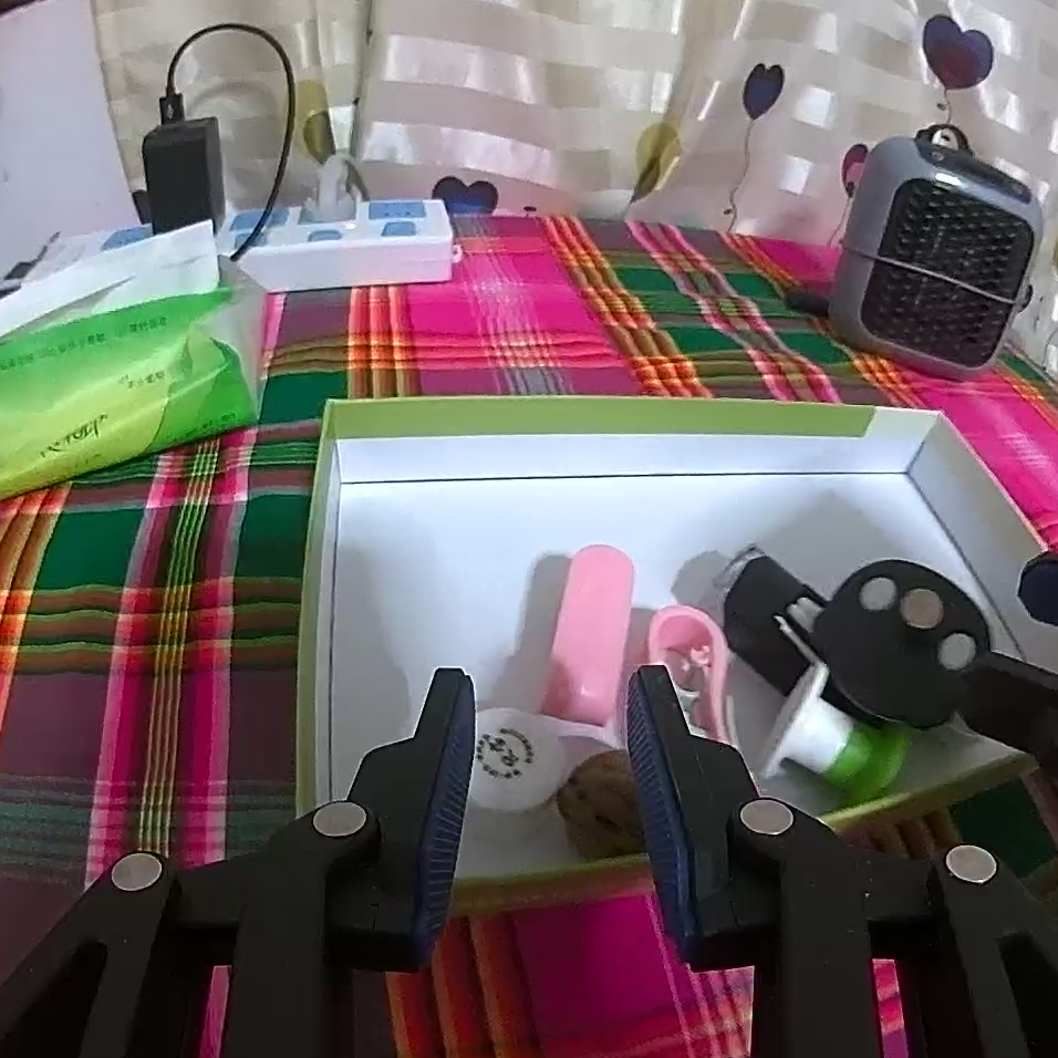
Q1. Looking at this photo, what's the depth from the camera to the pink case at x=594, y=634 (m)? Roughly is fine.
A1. It's 0.17m away.

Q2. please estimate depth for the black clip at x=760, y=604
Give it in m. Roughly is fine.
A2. Approximately 0.18m.

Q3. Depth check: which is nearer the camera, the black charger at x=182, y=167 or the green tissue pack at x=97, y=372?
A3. The green tissue pack is nearer.

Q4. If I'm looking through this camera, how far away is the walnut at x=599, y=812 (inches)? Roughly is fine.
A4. The walnut at x=599, y=812 sits about 5in away.

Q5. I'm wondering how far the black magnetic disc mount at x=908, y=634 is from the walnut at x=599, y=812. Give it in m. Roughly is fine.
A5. Best guess: 0.09m.

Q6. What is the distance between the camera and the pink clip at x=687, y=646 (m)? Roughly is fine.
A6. Close to 0.18m.

